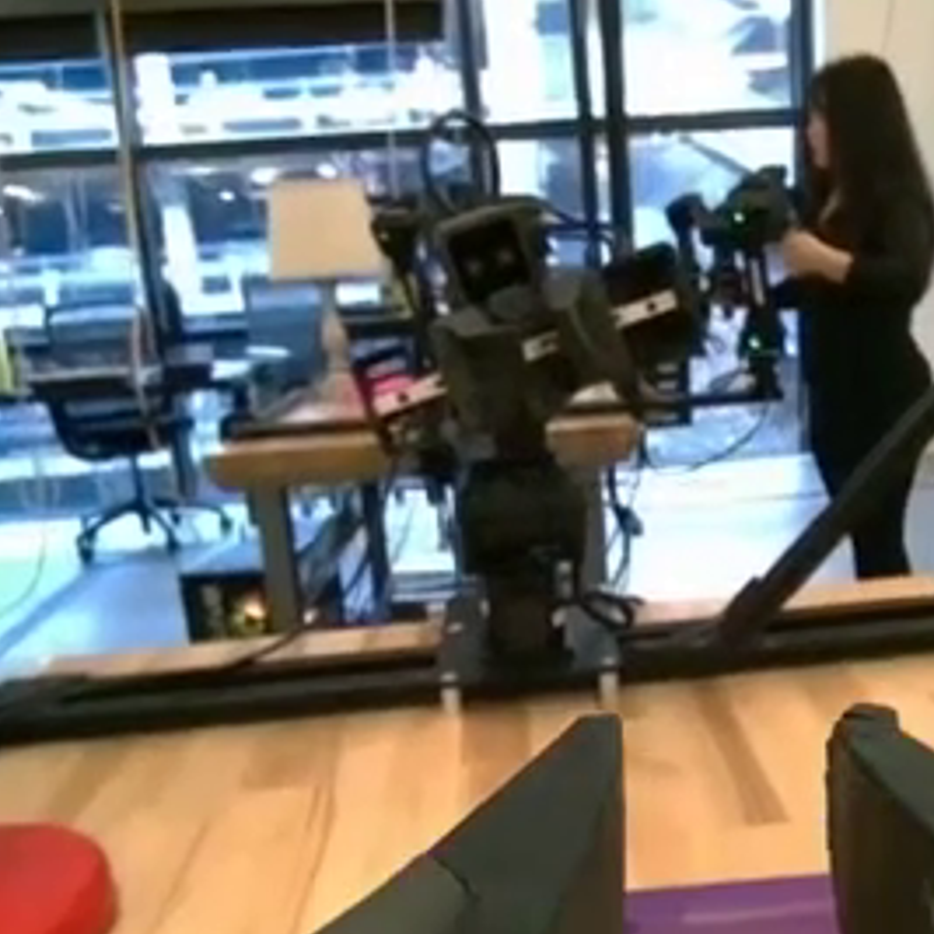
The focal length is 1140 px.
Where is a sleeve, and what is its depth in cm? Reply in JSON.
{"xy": [890, 260], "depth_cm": 231.1}
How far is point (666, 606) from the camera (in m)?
0.951
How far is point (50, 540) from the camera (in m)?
4.617
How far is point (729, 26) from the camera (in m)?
4.449
